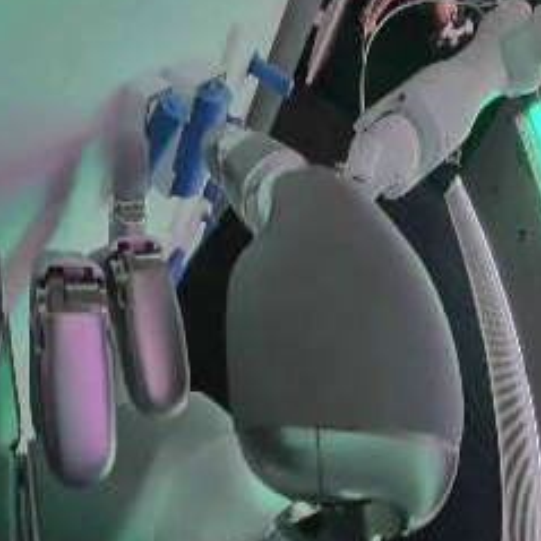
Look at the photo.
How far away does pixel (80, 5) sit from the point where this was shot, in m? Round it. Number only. 0.07
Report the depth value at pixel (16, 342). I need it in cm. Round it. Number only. 12
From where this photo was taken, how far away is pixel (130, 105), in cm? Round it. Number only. 12
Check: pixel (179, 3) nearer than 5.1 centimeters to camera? Nope
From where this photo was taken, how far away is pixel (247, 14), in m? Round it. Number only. 0.21
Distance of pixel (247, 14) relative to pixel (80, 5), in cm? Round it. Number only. 18
